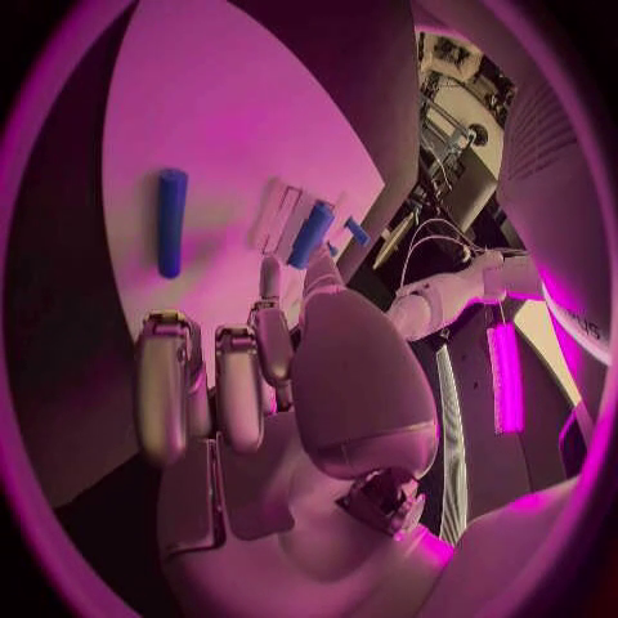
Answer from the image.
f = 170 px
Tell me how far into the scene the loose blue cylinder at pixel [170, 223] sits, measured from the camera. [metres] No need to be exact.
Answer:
0.07 m
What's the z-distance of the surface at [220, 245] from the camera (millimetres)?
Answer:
119 mm
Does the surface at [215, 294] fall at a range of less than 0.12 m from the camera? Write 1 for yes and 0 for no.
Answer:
0
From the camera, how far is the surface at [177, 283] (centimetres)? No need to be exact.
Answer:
11 cm
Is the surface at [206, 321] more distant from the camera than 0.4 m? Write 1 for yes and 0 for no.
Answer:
0
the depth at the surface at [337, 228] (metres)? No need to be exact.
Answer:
0.26 m
